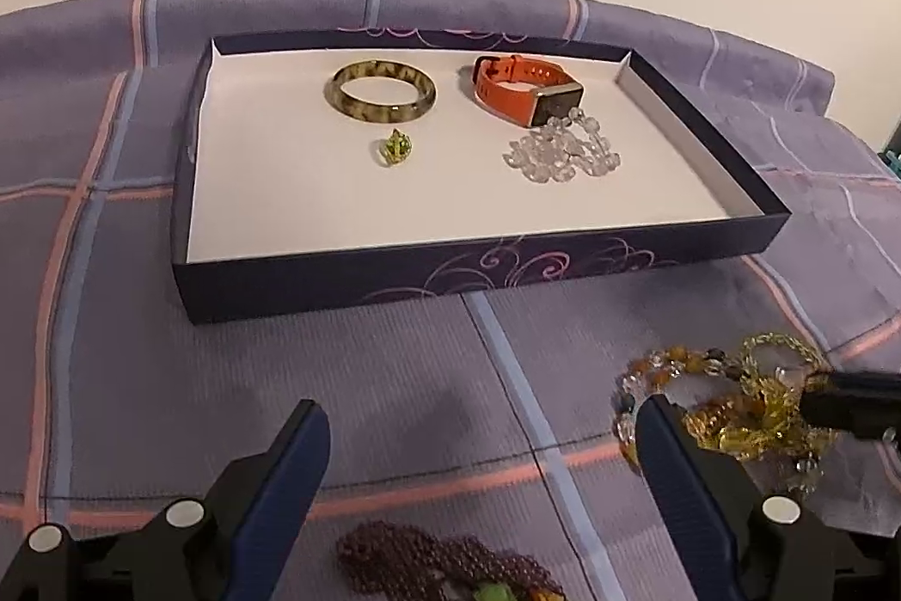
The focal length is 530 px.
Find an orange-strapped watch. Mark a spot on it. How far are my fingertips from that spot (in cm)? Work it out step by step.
Where the fingertips would meet: at (480, 407), depth ≈ 13.1 cm
Orange-strapped watch: at (513, 99), depth ≈ 29.6 cm
Ahead = object depth - fingertip depth = 29.6 - 13.1 = 16.5 cm
Right of the fingertips ≈ 1.9 cm
Down from the fingertips ≈ -13.3 cm
Distance = √(ahead² + right² + down²) = √(16.5² + 1.9² + (-13.3)²) = 21.3 cm
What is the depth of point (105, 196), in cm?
19.9
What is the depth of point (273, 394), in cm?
16.2
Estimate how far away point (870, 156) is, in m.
0.458
